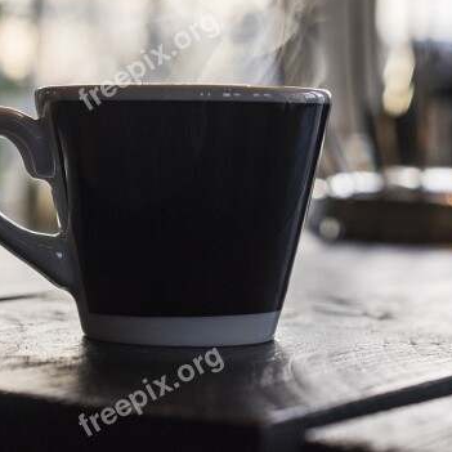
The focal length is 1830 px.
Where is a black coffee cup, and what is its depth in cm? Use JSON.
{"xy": [160, 204], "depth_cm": 47.3}
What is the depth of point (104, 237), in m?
0.480
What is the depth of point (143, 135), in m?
0.474
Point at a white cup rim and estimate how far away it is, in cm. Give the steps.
Position in the image: (182, 93)
Endpoints: (35, 93), (331, 95)
Size in the image = √((331 - 35)² + (95 - 93)²) = 296 px
Physical size ≈ 7.7 cm
Distance from the camera = focal length · physical size / size in the image = 1830 · 7.7 / 296 = 47.6 cm
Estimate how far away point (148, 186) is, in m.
0.473
